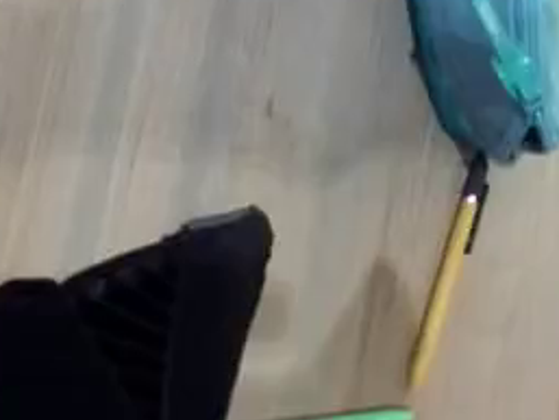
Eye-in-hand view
From this vantage point, how far off is the spot at pixel 492,220, in millimetres?
=> Roughly 467 mm.
Kindly provide the distance between the spot at pixel 464,292 and the spot at pixel 135,109. (Unit: millimetres)
=> Roughly 210 mm.
Let me know the depth of the spot at pixel 162,103. (Unit: millimetres)
=> Roughly 436 mm.
